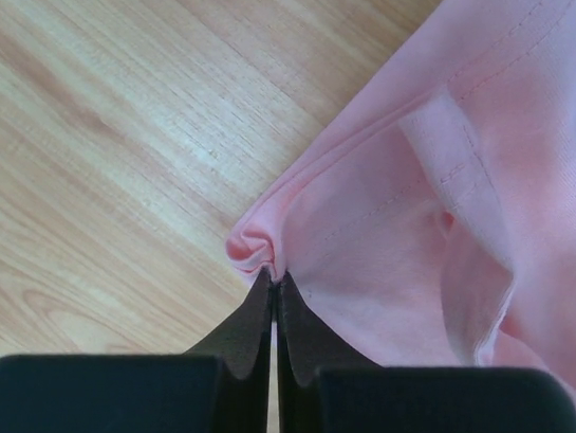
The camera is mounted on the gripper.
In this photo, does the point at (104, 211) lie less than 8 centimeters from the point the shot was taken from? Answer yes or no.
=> no
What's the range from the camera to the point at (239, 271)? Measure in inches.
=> It's about 6.1 inches away.
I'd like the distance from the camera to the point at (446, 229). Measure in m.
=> 0.139 meters, roughly.
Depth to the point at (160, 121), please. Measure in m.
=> Its depth is about 0.141 meters.
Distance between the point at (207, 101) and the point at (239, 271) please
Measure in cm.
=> About 6.2 centimeters, straight-line.
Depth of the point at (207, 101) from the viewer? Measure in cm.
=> Roughly 13.7 centimeters from the viewpoint.
